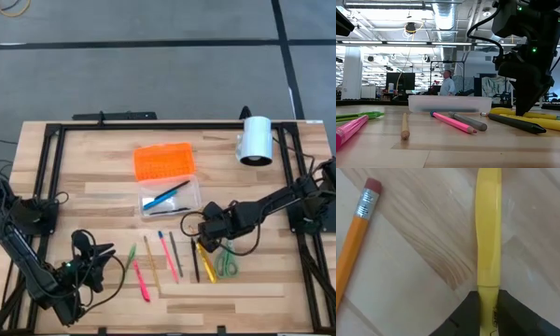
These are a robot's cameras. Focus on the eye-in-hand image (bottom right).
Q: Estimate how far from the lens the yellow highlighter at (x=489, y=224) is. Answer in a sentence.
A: Looking through the camera, the yellow highlighter at (x=489, y=224) is about 9.2cm away.
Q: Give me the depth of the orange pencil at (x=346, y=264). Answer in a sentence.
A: The camera is separated from the orange pencil at (x=346, y=264) by 9.8cm.
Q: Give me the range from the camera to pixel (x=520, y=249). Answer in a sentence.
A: The estimated depth of pixel (x=520, y=249) from the camera is 9.6cm.
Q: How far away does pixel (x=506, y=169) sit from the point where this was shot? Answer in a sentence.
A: Pixel (x=506, y=169) sits 9.6cm from the camera.
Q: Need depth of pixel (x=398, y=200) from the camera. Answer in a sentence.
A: Seen from the camera, pixel (x=398, y=200) lies at a depth of 9.9cm.
